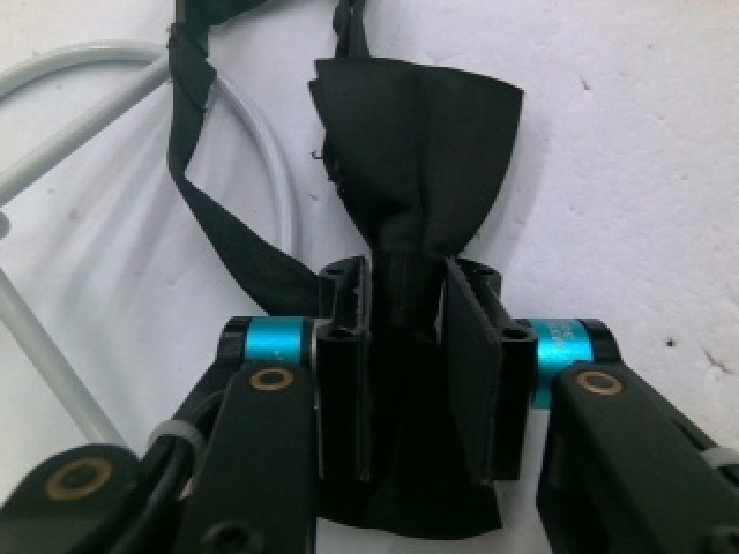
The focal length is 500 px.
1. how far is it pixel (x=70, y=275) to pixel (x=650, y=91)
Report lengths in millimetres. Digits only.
155
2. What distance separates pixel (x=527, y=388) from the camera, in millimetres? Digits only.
70
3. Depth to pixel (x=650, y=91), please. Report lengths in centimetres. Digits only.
12
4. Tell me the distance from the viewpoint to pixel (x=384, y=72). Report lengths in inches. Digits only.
4
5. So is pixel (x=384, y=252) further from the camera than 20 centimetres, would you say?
Nope.
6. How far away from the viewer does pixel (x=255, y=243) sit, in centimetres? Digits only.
11
